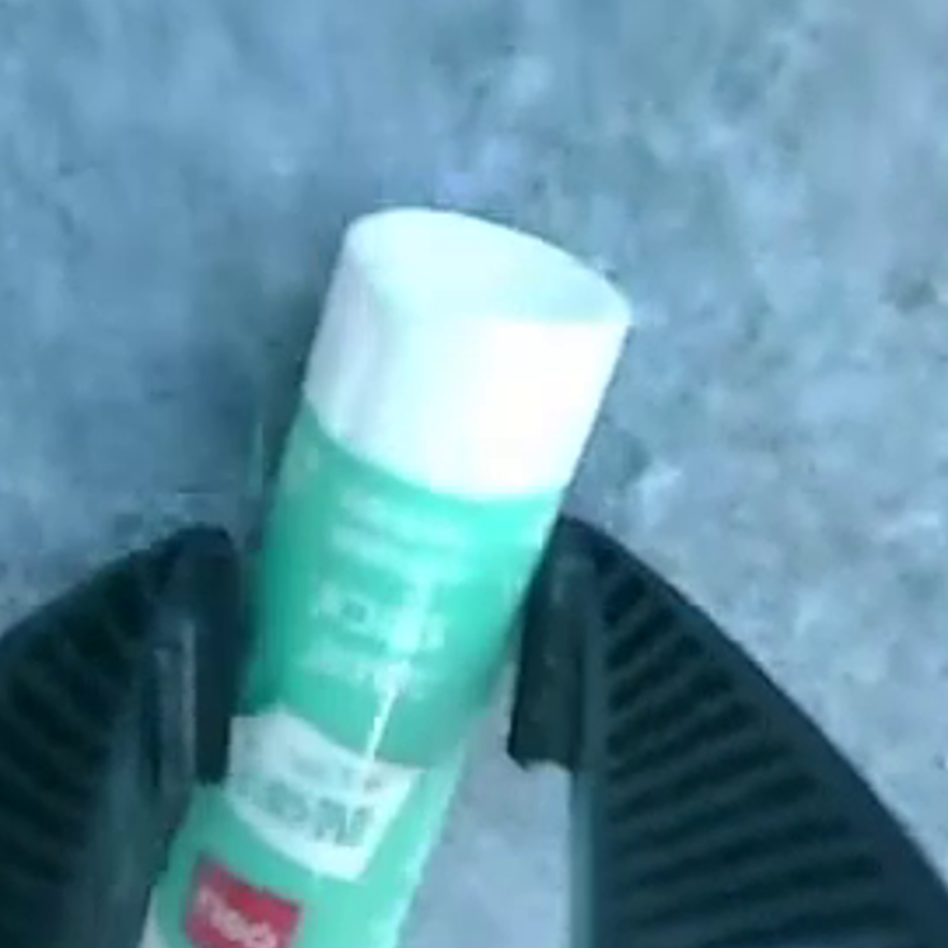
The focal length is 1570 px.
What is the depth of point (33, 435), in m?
0.15
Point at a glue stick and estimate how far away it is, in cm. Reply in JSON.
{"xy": [470, 341], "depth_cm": 12.0}
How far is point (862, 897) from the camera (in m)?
0.09
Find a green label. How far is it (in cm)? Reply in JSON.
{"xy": [393, 585], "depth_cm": 12.0}
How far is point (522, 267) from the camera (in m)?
0.13
